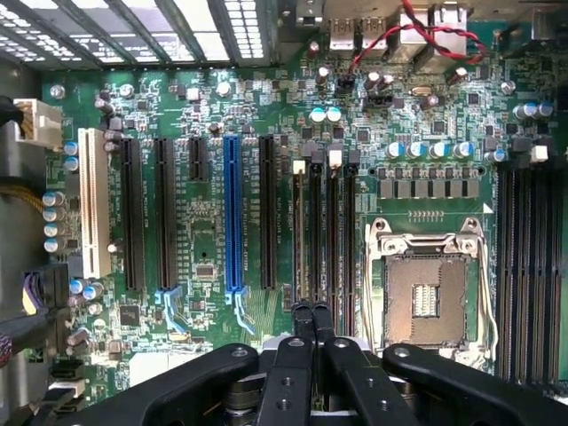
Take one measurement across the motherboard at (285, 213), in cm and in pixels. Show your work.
Real span ≈ 27.1 cm
Edge pixels: (46, 232), (498, 197)
Span in pixels = √((498 - 46)² + (232 - 197)²) = 453 px
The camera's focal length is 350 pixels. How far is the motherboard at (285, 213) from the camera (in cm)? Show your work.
Depth = focal length × real span / span in pixels = 350 × 27.1 / 453 = 20.9 cm
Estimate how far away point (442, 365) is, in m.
0.096
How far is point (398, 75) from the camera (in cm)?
20.7
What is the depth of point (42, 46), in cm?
17.9
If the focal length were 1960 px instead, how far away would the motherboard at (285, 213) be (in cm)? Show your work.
Depth = focal length × real span / span in pixels = 1960 × 27.1 / 453 = 117.3 cm
